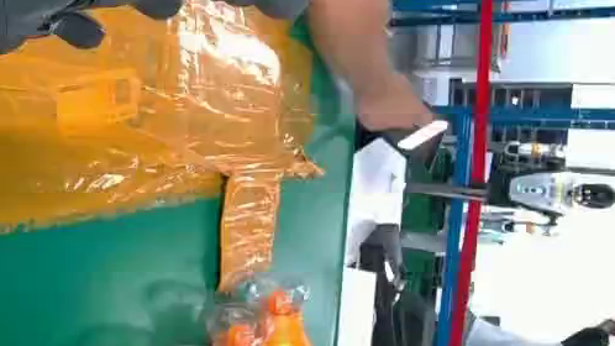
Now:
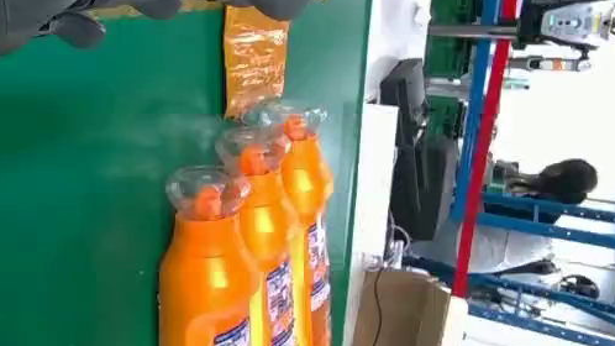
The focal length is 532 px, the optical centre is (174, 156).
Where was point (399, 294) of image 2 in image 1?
out of view
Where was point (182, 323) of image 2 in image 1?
out of view
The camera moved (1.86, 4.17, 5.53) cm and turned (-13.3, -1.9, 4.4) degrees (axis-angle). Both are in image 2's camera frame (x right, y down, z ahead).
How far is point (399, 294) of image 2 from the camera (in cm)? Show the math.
Match in image 1: out of view, so can't triangulate
Depth ≈ 105.6 cm
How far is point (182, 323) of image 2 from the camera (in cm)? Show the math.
Match in image 1: out of view, so can't triangulate
Depth ≈ 40.3 cm
